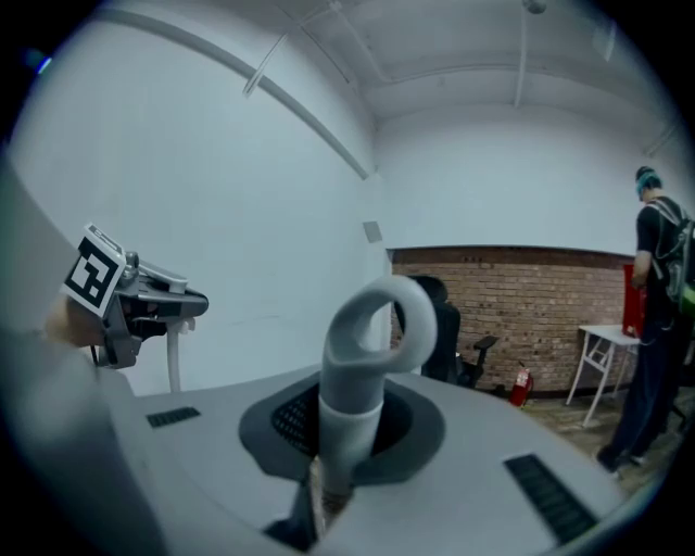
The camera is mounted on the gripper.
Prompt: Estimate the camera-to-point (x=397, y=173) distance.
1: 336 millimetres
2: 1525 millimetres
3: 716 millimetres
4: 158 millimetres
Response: 2: 1525 millimetres

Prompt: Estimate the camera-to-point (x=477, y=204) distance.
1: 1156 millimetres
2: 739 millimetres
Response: 1: 1156 millimetres

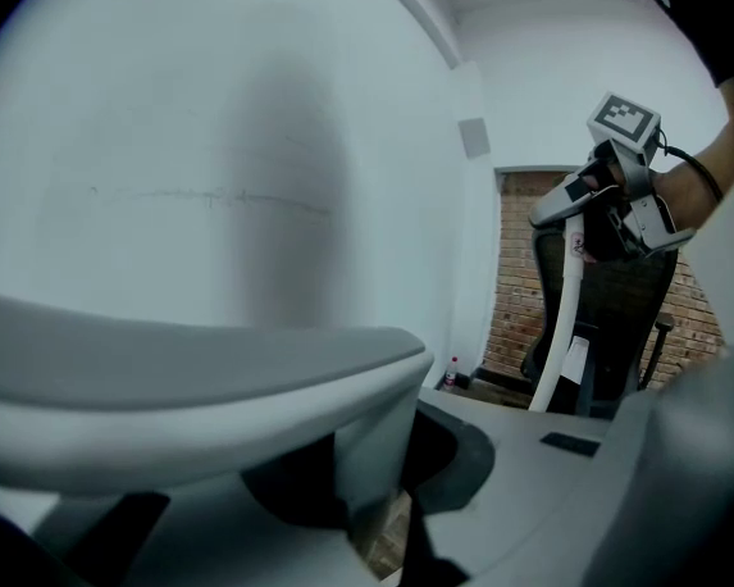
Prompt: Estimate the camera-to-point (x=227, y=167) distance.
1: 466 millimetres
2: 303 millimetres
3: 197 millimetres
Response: 3: 197 millimetres

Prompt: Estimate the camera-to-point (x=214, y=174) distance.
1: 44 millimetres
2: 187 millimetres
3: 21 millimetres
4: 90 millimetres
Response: 2: 187 millimetres

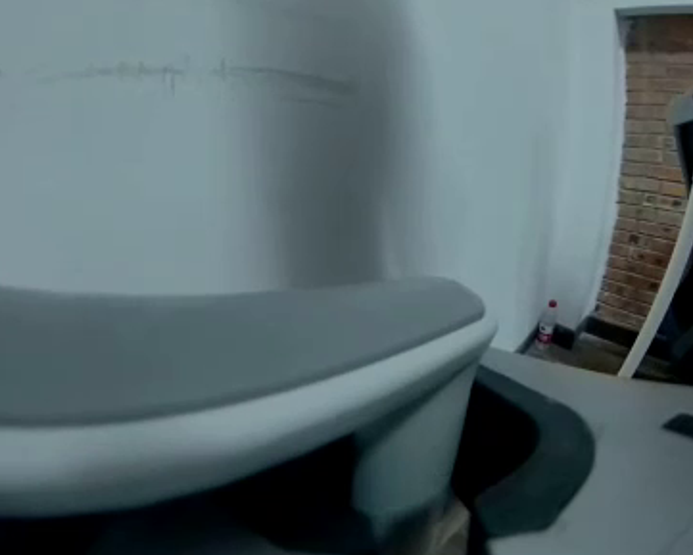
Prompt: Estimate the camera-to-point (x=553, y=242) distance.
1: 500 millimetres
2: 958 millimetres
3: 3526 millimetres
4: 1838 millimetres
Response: 2: 958 millimetres

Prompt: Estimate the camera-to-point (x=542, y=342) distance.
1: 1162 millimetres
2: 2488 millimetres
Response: 1: 1162 millimetres

